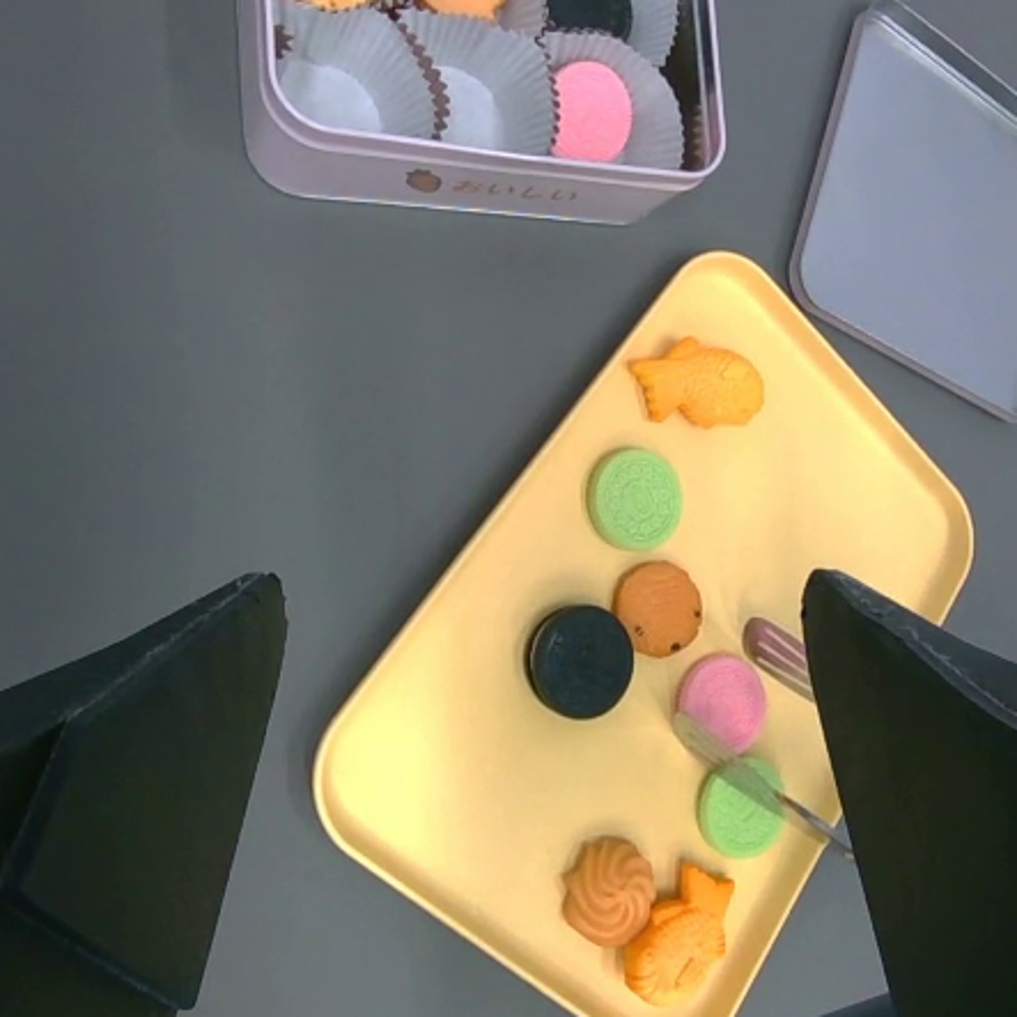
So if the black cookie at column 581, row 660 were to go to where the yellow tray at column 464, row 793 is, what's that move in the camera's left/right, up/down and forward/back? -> Left 4.6 centimetres, then down 5.0 centimetres, then back 1.3 centimetres
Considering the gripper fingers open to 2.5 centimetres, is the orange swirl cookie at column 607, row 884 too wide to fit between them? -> Yes
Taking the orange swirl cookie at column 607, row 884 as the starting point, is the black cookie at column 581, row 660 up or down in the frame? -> Up
